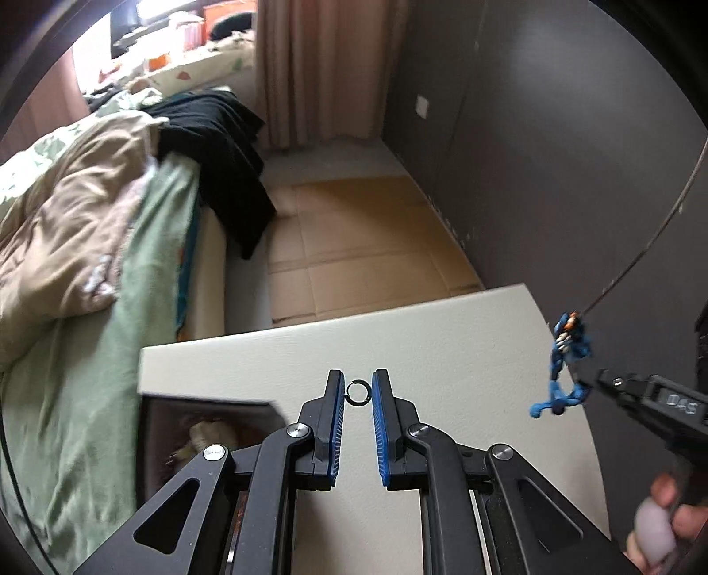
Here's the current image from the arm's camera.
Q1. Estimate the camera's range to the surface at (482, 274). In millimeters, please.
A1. Approximately 866 millimeters.

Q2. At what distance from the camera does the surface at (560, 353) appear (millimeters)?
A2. Approximately 148 millimeters.

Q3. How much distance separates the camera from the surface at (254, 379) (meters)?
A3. Approximately 0.217 meters.

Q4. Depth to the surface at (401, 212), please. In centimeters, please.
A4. Approximately 104.0 centimeters.

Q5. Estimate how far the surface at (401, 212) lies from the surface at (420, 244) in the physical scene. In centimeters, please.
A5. Approximately 19.0 centimeters.

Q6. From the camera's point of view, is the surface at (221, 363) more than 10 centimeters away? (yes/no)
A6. Yes.

